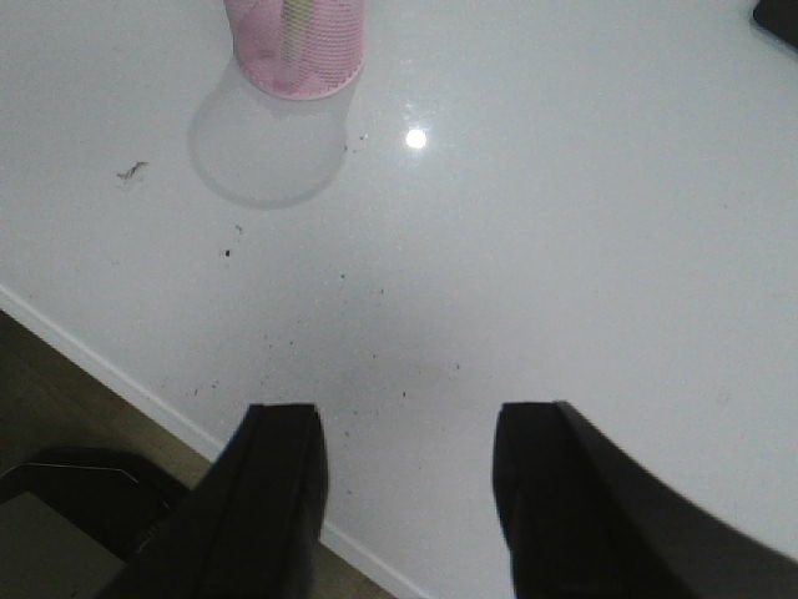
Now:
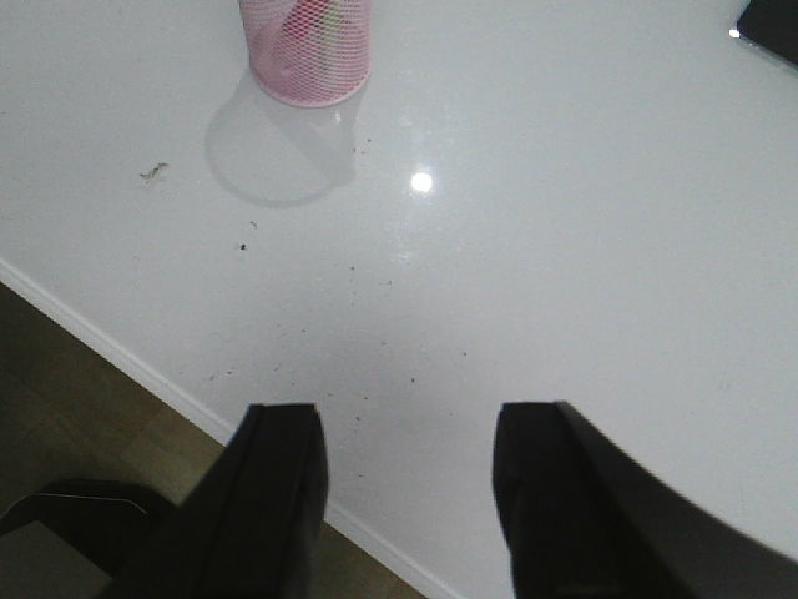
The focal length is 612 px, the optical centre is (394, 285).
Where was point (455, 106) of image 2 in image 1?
[453, 99]
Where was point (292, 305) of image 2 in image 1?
[279, 313]
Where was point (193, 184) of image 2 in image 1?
[176, 181]
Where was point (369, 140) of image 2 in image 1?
[362, 135]
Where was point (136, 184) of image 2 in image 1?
[113, 184]
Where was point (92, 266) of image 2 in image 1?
[70, 270]
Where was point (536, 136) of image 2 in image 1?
[537, 133]
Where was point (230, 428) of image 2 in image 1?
[215, 441]
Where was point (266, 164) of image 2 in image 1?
[252, 160]
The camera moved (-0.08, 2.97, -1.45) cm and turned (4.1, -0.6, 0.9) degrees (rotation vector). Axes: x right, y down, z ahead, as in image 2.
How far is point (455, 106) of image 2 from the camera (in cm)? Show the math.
Same point in image 1: (453, 99)
Lens distortion: small
With the camera's turn undone = (453, 99) rotated by (-4.1, 0.6, -0.9) degrees = (456, 145)
Disparity in y = 145 - 106 = 39 px
Pixels from centre = 145 - 285 = -140 px
Depth = (focal length * move down - pixels from centre * move ahead) / disparity = (612 * 2.97 - (-140) * (-1.45)) / 39 = (1817.64 - 203) / 39 = 1614.64 / 39 = 41.4 cm
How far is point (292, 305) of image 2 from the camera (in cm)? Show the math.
Same point in image 1: (279, 313)
Lens distortion: small
With the camera's turn undone = (279, 313) rotated by (-4.1, 0.6, -0.9) degrees = (286, 359)
Disparity in y = 359 - 305 = 54 px
Pixels from centre = 359 - 285 = 74 px
Depth = (focal length * move down - pixels from centre * move ahead) / disparity = (612 * 2.97 - 74 * (-1.45)) / 54 = (1817.64 - (-107.3)) / 54 = 1924.94 / 54 = 35.6 cm
